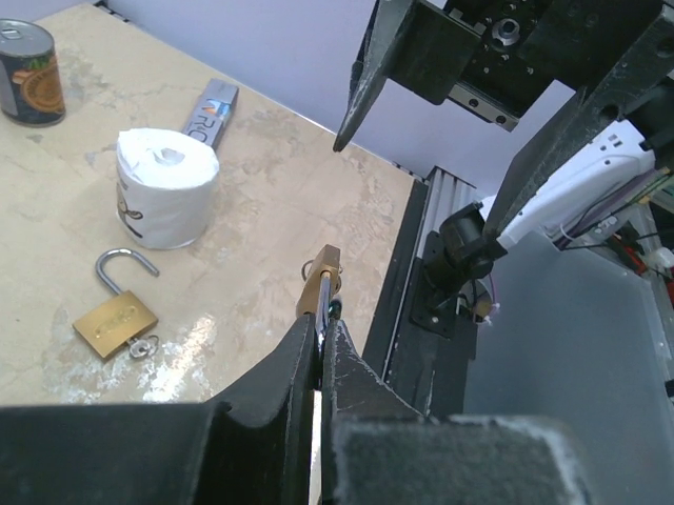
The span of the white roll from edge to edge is 10.5 cm.
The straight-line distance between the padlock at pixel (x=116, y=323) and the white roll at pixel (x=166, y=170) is 17.4 cm.
